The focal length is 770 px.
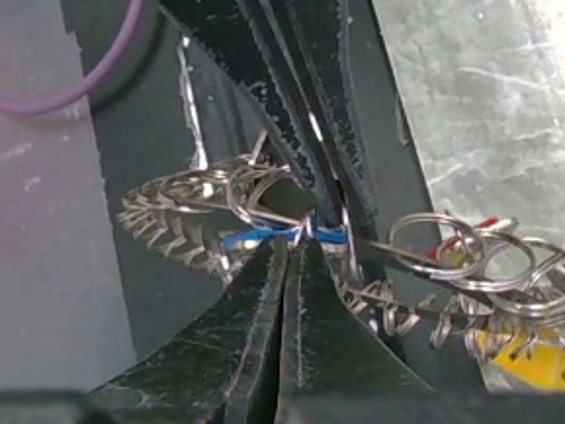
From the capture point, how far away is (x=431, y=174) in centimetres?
35.3

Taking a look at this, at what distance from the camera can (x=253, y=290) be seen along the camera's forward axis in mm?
114

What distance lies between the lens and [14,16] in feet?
1.427

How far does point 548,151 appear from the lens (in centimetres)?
33.9

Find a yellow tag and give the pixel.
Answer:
(546, 362)

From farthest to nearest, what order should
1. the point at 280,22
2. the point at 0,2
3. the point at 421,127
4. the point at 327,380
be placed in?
the point at 0,2 > the point at 421,127 > the point at 280,22 > the point at 327,380

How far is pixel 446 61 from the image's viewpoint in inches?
14.20

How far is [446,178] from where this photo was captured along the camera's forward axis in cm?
35.1

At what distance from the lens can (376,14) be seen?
375mm

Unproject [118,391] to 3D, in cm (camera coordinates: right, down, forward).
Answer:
(-1.7, 1.8, 8.0)

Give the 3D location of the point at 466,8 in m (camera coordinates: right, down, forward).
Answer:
(0.089, -0.098, 0.362)

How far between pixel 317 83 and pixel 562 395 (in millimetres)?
103

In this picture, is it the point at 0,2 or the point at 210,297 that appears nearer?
the point at 210,297

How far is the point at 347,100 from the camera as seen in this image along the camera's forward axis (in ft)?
0.448

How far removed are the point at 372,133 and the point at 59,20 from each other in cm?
18.9

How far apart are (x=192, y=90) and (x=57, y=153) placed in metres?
0.081

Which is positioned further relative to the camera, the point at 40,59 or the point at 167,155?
the point at 40,59

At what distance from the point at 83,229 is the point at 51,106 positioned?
71 mm
